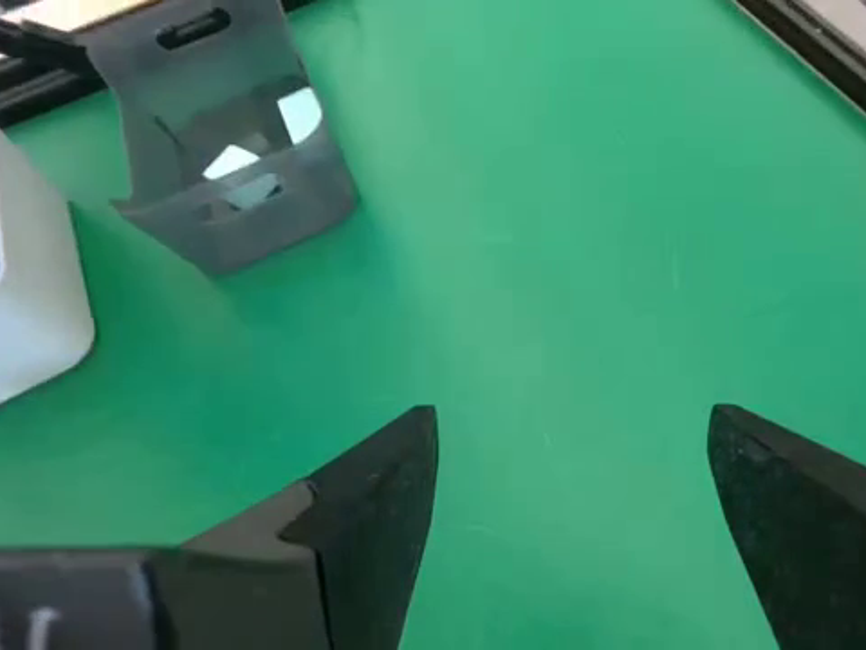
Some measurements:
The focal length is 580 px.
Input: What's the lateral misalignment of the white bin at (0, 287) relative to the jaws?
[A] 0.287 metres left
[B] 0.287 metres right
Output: A
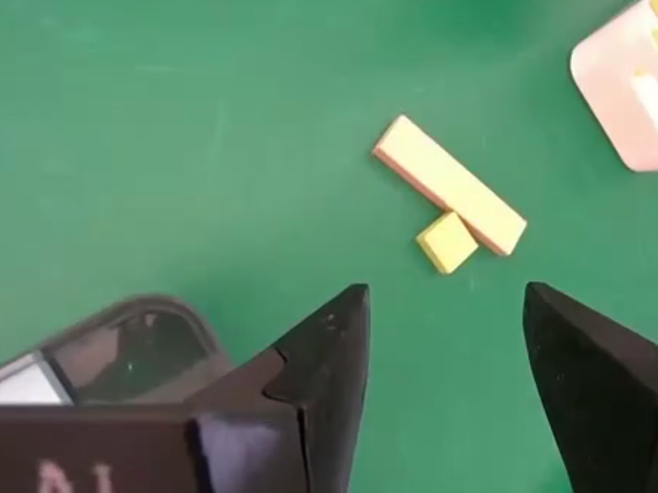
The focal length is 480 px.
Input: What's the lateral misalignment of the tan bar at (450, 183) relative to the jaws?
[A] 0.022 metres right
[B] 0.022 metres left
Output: A
